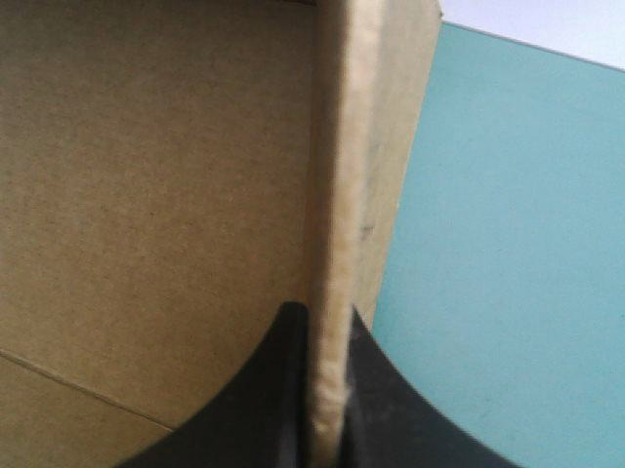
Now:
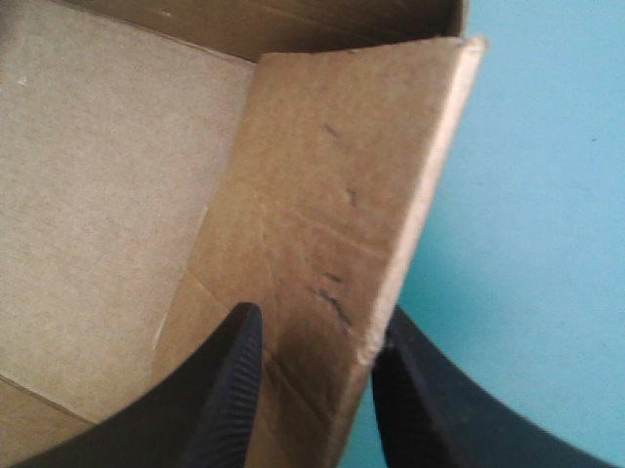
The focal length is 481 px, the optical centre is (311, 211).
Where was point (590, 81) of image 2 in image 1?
[513, 224]
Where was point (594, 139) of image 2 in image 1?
[519, 251]
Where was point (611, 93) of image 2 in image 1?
[524, 229]
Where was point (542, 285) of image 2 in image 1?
[503, 324]
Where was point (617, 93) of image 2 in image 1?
[526, 229]
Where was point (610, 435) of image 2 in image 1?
[549, 405]
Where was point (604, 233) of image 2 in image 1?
[530, 296]
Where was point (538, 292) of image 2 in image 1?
[502, 328]
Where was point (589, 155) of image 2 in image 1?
[517, 258]
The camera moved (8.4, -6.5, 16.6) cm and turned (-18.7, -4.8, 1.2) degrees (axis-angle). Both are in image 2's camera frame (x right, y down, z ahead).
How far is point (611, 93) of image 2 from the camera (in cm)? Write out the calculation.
Same point in image 1: (524, 229)
Lens distortion: small
With the camera's turn undone = (524, 229) rotated by (18.7, 4.8, -1.2) degrees = (584, 60)
Parallax in y = 60 - 93 = -33 px
Pixels from centre = 60 - 211 = -151 px
Depth = (focal length × move down - pixels from centre × move ahead) / parallax = (481 × (-6.5) - (-151) × 16.6) / (-33) = (-3126.5 - (-2506.6)) / (-33) = -619.9 / (-33) = 18.8 cm
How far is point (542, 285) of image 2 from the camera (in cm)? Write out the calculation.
Same point in image 1: (503, 324)
Lens distortion: small
With the camera's turn undone = (503, 324) rotated by (18.7, 4.8, -1.2) degrees = (548, 161)
Parallax in y = 161 - 285 = -124 px
Pixels from centre = 161 - 211 = -50 px
Depth = (focal length × move down - pixels from centre × move ahead) / parallax = (481 × (-6.5) - (-50) × 16.6) / (-124) = (-3126.5 - (-830)) / (-124) = -2296.5 / (-124) = 18.5 cm
